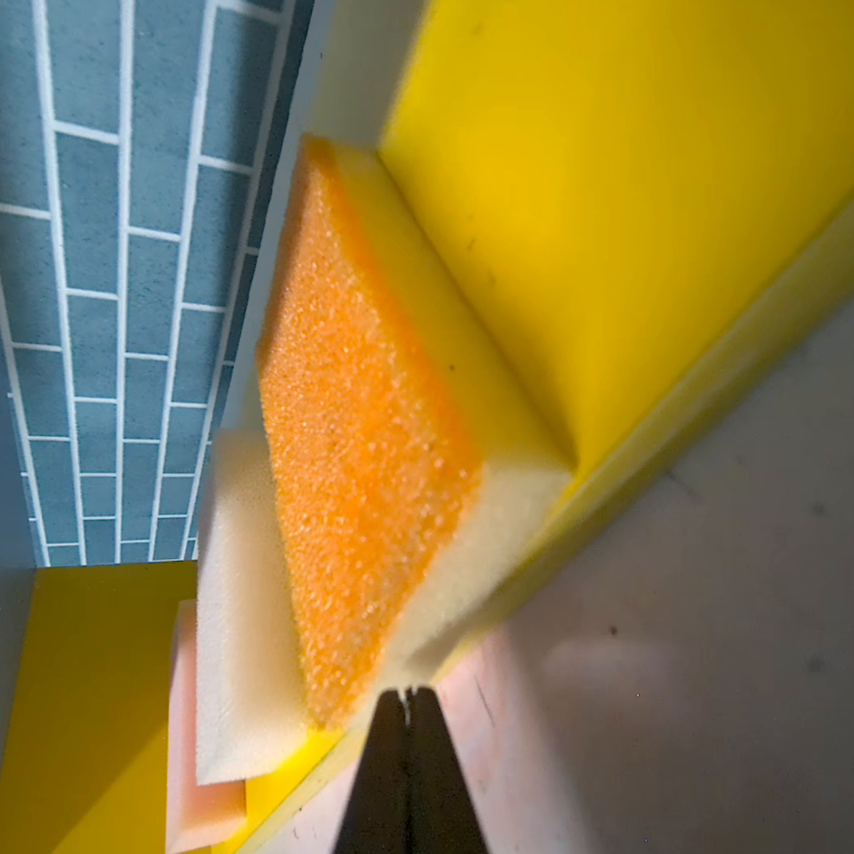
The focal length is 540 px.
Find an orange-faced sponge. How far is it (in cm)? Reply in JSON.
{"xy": [422, 475], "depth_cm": 7.8}
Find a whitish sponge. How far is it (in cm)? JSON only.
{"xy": [251, 710], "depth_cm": 16.2}
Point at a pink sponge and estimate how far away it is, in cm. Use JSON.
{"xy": [208, 810], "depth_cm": 24.6}
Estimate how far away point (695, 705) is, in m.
0.069
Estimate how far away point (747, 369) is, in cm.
6.2
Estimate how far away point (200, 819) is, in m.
0.244
